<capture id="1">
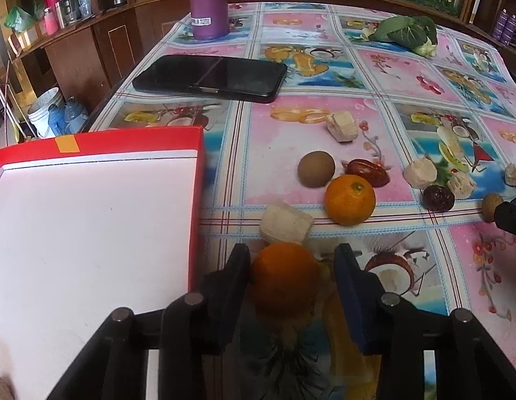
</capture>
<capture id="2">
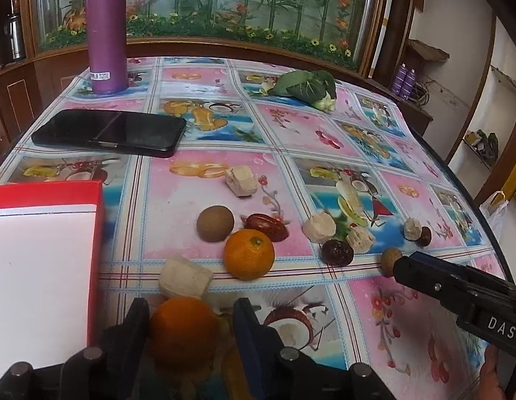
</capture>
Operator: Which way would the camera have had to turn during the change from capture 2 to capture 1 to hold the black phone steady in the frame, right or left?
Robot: Right.
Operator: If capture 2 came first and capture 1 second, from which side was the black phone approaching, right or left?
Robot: Left.
